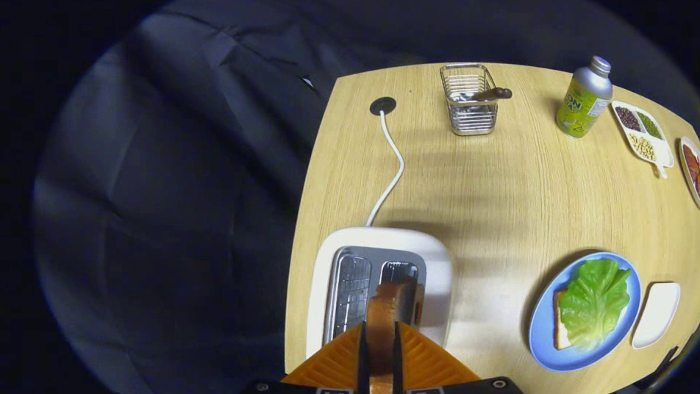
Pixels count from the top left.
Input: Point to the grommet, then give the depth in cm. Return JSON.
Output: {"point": [383, 105], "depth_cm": 46.6}
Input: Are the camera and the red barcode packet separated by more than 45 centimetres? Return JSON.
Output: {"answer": null}
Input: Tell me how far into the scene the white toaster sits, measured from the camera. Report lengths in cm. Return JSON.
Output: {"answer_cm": 19.8}
